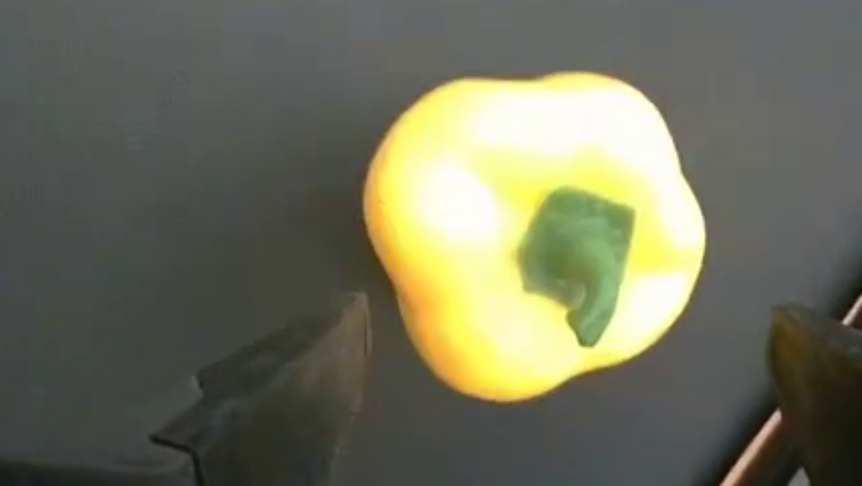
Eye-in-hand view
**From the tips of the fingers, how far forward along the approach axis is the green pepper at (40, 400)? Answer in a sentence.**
I can't answer that: there isn't a green pepper in the photo.

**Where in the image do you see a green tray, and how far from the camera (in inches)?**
I don't see any green tray in this image.

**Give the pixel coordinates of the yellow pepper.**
(532, 232)

